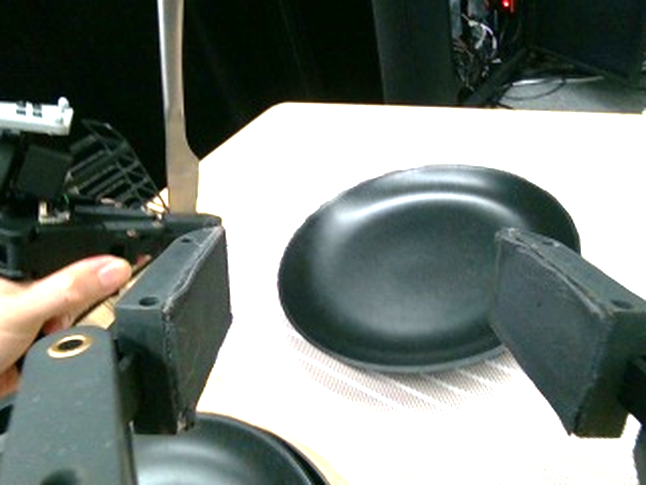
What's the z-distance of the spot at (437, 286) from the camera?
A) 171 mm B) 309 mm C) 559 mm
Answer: B) 309 mm
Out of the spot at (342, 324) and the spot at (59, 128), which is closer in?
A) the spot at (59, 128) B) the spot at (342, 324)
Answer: A) the spot at (59, 128)
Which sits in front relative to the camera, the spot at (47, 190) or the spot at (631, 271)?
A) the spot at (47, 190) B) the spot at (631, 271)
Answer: A) the spot at (47, 190)
